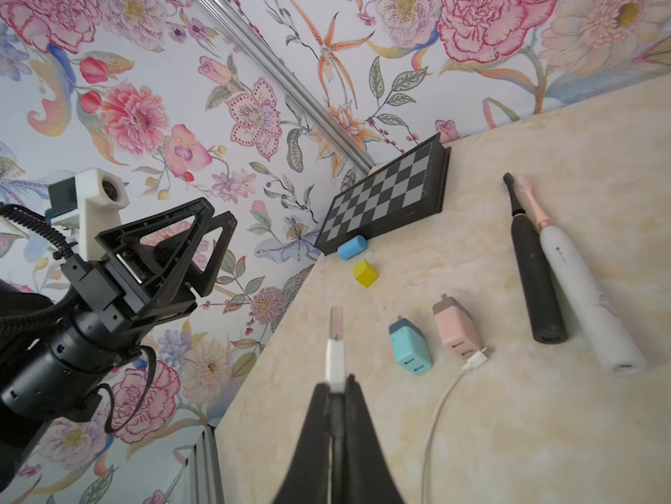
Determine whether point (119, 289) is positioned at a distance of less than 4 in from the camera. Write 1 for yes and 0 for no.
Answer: 0
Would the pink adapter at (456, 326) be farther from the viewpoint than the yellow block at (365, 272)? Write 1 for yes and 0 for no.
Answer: 0
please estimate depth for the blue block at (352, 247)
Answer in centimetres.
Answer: 55.6 cm
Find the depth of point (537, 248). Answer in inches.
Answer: 11.0 in
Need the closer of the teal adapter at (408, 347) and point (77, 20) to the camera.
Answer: the teal adapter at (408, 347)
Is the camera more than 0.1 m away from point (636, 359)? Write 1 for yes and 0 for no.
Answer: 1
